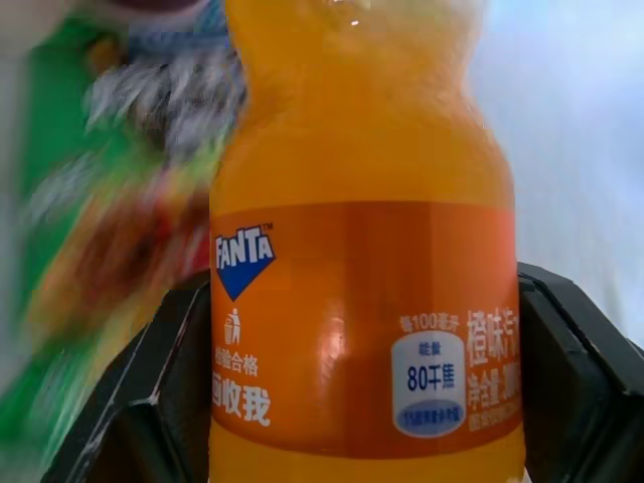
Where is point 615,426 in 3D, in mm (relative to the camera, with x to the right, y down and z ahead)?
(42, 26, 56)

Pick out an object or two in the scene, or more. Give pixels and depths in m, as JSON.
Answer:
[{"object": "orange Fanta bottle", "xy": [362, 252], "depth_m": 0.059}]

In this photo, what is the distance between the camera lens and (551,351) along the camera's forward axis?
6.3 cm

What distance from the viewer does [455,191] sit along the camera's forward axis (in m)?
0.063

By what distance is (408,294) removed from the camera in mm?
59

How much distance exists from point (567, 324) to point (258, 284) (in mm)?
51

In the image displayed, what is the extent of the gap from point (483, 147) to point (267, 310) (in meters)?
0.047

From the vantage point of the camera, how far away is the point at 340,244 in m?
0.059

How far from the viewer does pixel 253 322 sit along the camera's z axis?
6.3 centimetres

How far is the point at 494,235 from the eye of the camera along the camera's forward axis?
0.216ft

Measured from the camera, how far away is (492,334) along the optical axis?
2.48 inches

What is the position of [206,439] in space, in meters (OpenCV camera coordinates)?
(-0.019, 0.034, 0.069)

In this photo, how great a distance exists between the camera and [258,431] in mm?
62

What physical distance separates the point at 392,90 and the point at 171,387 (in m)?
0.061

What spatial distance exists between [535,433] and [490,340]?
2.0 cm
